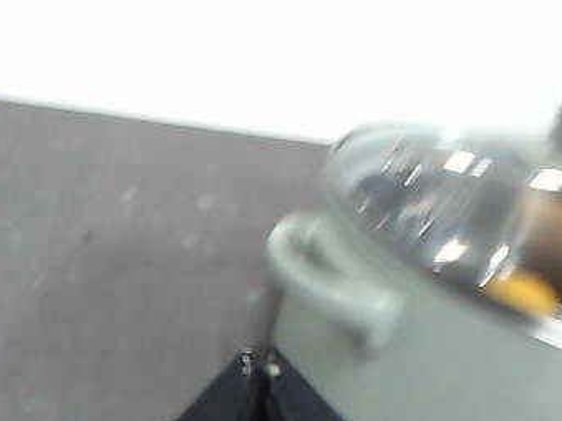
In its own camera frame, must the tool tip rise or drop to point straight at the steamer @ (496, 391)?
down
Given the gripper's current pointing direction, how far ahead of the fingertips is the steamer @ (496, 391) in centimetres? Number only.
12.7
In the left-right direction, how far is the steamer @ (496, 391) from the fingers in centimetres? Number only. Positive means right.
8.9
